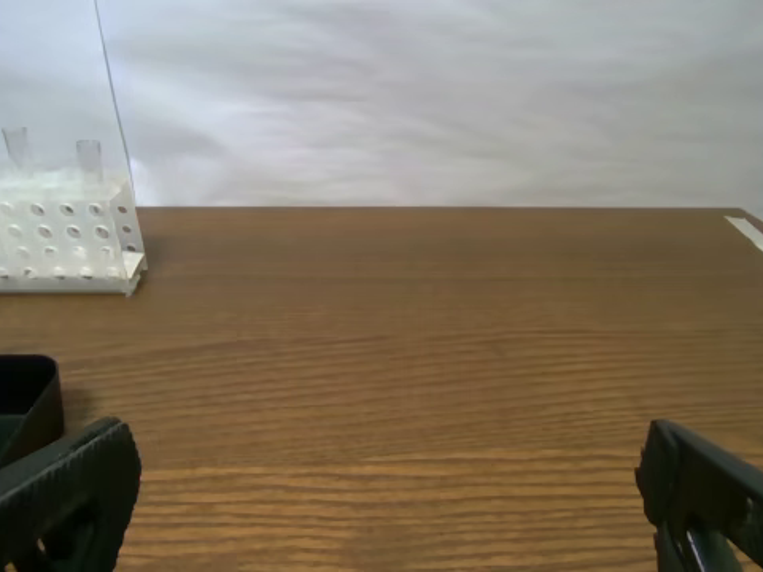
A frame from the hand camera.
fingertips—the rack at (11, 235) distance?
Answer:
around 0.441 m
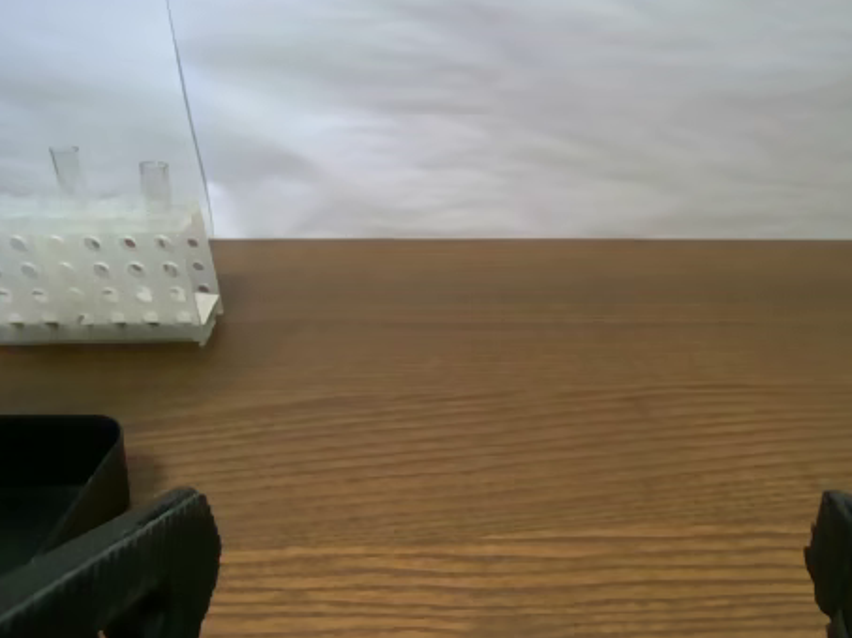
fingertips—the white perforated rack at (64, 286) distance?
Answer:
around 0.445 m
